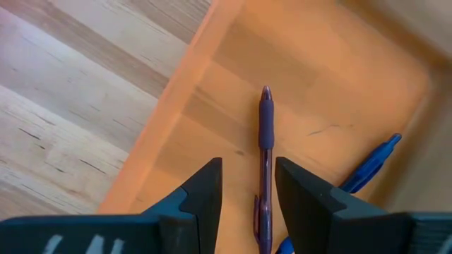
Suppose the frame gets spun around a half turn. Would the blue pen located at (369, 168) then be to the left or right of the purple pen located at (263, 201)?
(A) right
(B) left
Answer:
(B) left
Relative to the blue pen located at (369, 168), which way, left or right in the camera view, is the gripper's sideways misalignment?
(A) right
(B) left
Answer:
(B) left
